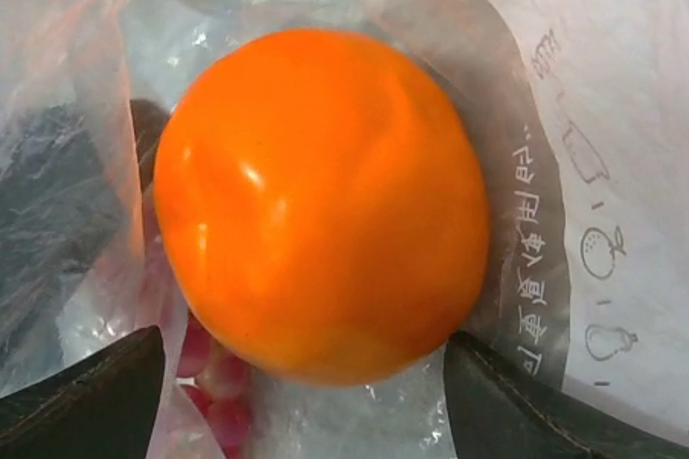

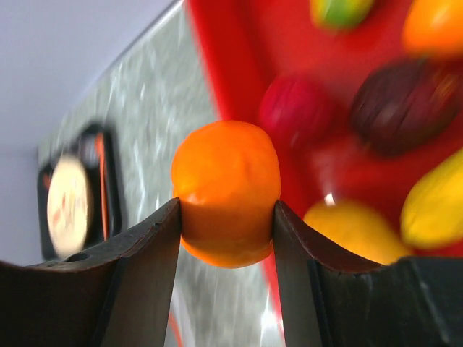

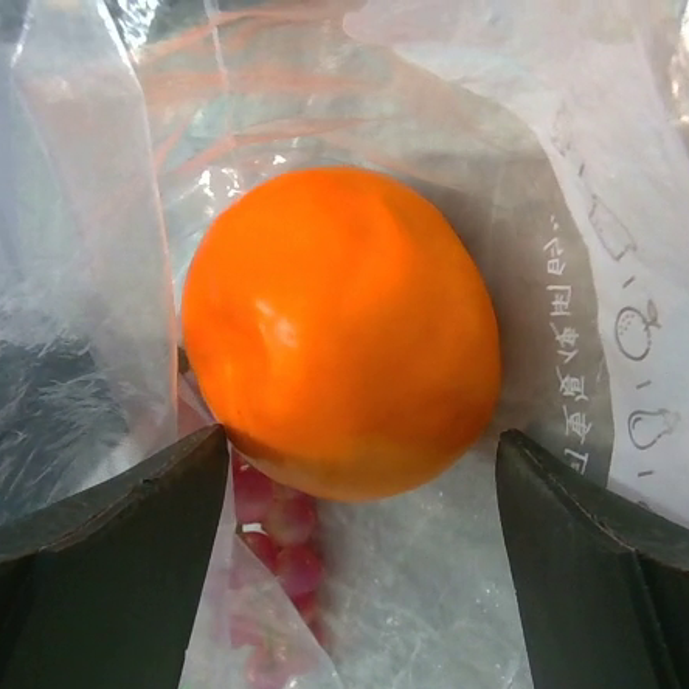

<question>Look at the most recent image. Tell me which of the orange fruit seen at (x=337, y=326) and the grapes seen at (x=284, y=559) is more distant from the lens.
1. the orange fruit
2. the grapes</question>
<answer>2</answer>
